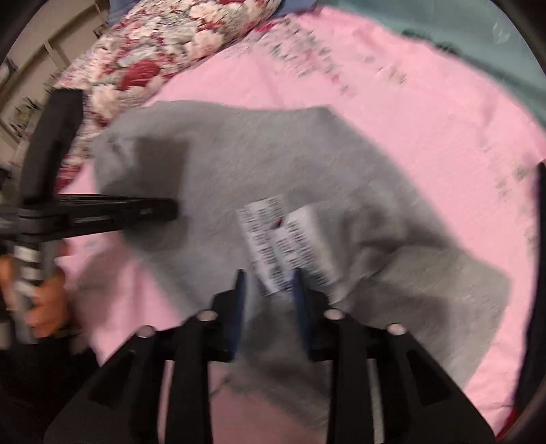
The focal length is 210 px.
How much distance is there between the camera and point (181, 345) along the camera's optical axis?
6.0cm

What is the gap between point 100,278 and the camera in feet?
0.568

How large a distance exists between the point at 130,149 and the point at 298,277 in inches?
9.31

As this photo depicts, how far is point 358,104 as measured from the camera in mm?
209

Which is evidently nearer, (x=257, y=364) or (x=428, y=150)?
(x=257, y=364)

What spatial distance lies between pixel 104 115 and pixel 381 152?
0.419m

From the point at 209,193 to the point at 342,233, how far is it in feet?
0.392

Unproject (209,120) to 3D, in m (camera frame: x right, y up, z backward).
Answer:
(-0.068, 0.116, -0.211)

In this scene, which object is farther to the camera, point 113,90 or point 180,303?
point 113,90

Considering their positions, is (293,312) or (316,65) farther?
(316,65)

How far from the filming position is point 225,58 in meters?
0.299

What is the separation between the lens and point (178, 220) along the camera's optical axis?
0.182m

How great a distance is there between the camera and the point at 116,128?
0.209m

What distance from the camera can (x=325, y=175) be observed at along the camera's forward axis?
0.172 m

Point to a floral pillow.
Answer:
(164, 44)

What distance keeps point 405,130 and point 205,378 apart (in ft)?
0.888

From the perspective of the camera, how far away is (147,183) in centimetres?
19.4

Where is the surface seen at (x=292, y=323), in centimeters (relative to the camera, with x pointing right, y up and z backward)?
(1.6, -7.1, -13.7)
